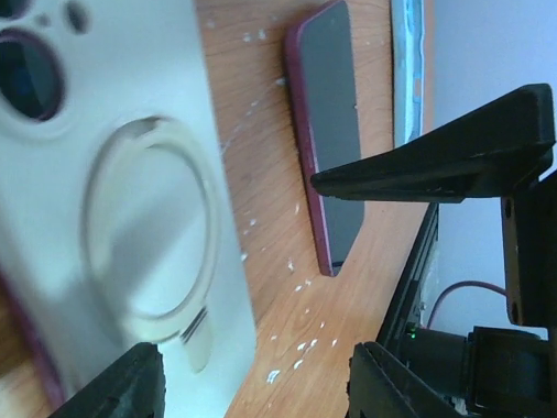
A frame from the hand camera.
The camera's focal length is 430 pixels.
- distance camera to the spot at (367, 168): 151 mm
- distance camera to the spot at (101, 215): 89 mm
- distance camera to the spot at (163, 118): 108 mm
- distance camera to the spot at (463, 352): 427 mm
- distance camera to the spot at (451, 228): 723 mm
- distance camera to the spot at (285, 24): 196 mm
